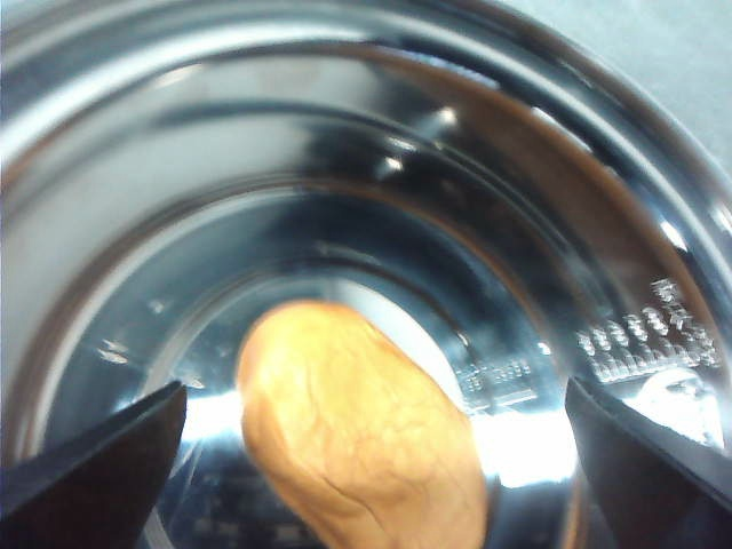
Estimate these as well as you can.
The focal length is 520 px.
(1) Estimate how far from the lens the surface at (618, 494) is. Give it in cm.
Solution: I'd estimate 9.0 cm.
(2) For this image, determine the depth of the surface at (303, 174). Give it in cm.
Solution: I'd estimate 19.5 cm.
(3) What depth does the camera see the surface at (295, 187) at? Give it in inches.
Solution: Approximately 7.8 in.
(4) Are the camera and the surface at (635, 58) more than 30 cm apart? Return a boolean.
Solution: True
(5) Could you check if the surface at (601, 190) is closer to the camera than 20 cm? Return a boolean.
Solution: True
